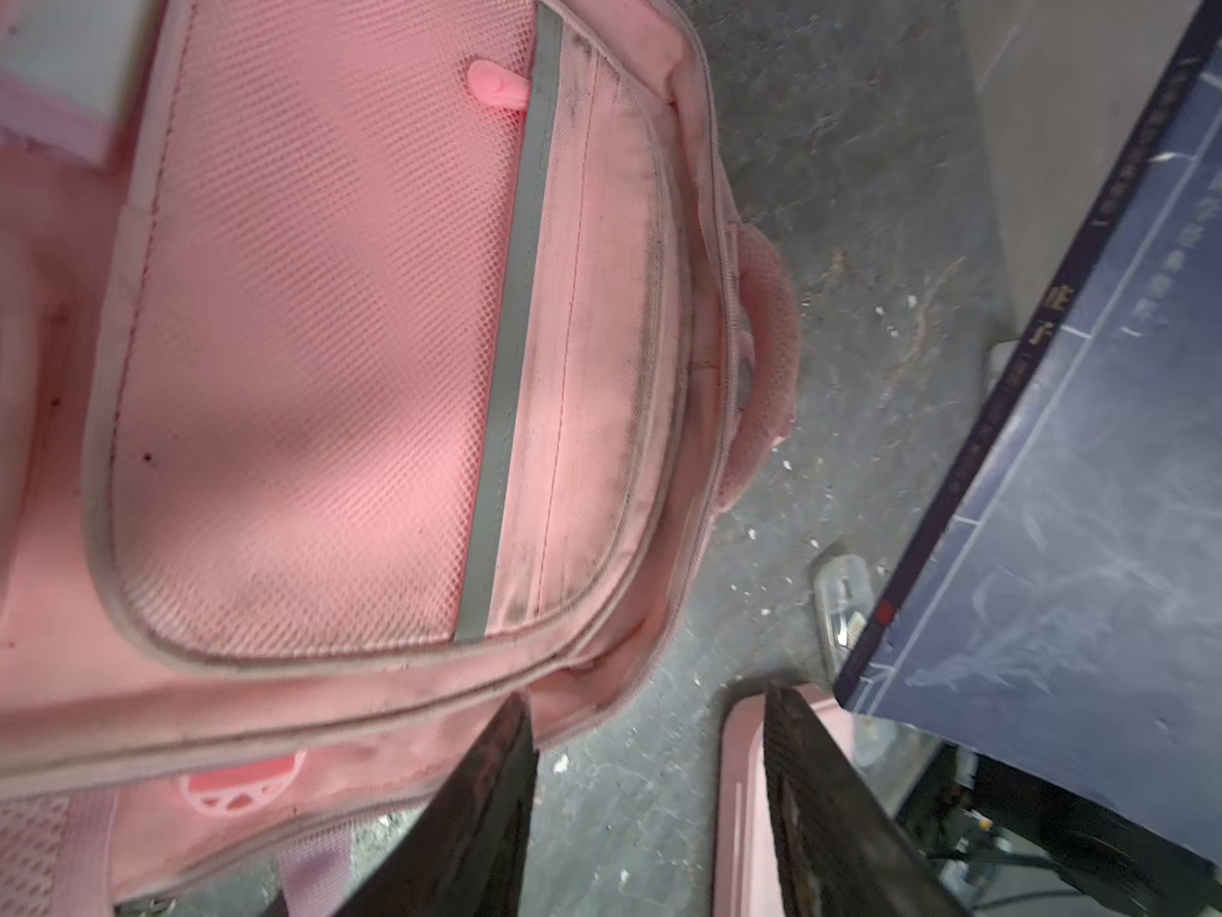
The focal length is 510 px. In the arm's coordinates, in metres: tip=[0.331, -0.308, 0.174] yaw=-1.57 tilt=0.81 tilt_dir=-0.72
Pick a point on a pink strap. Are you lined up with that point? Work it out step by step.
Pink strap: pixel (315, 861)
Spot straight below the gripper: (502, 634)
Gap right in the image ≈ -0.045 m
Gap up in the image ≈ -0.085 m
Image right, in the arm's axes = (cos(yaw), sin(yaw)) = (cos(-1.57), sin(-1.57)) = (0.001, -1.000)
Image up, in the arm's axes = (-sin(yaw), cos(yaw)) = (1.000, 0.001)
Move = gap right × image right + gap up × image up = -0.045 × (0.001, -1.000) + (-0.085) × (1.000, 0.001) = (-0.085, 0.045) m
Target = tip + move = (0.331, -0.308) + (-0.085, 0.045) = (0.246, -0.263) m
Length of the move = √((-0.085)² + 0.045²) = 0.096 m
Lined up (within 0.02 m)? 0.096 ≥ 0.02, so no
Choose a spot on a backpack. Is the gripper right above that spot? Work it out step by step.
Backpack: pixel (346, 447)
Spot straight below the gripper: (502, 634)
Gap right in the image ≈ -0.047 m
Gap up in the image ≈ 0.054 m
Image right, in the arm's axes = (cos(yaw), sin(yaw)) = (cos(-1.57), sin(-1.57)) = (0.001, -1.000)
Image up, in the arm's axes = (-sin(yaw), cos(yaw)) = (1.000, 0.001)
Move = gap right × image right + gap up × image up = -0.047 × (0.001, -1.000) + 0.054 × (1.000, 0.001) = (0.054, 0.047) m
Target = tip + move = (0.331, -0.308) + (0.054, 0.047) = (0.385, -0.261) m
Length of the move = √(0.054² + 0.047²) = 0.072 m
Lined up (within 0.02 m)? 0.072 ≥ 0.02, so no
